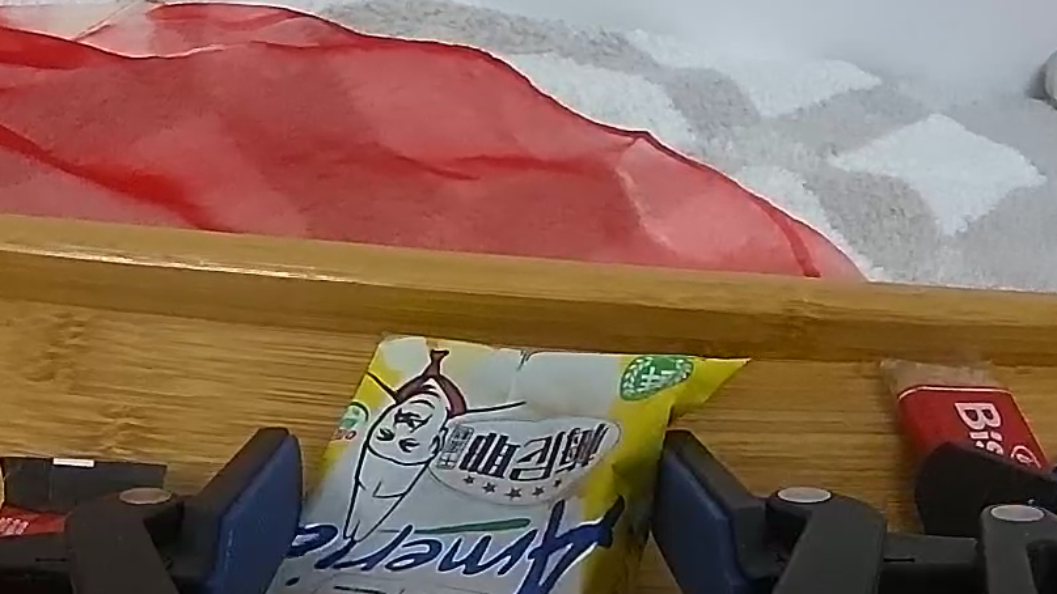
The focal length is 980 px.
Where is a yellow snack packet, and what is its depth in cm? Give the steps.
Location: (487, 516)
Endpoints: (322, 474), (634, 570)
Size in pixels = sqrt((634 - 322)**2 + (570 - 474)**2) = 326 px
True size ~ 4.9 cm
Depth = focal length * true size / size in pixels = 980 * 4.9 / 326 = 14.7 cm
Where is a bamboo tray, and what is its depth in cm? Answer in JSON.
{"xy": [174, 254], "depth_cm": 19.7}
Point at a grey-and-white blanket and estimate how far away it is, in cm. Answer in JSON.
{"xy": [880, 138], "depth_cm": 32.5}
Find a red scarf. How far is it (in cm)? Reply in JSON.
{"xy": [174, 123], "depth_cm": 26.7}
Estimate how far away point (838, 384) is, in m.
0.207
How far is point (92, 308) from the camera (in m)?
0.201
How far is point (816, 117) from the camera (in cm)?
33.2
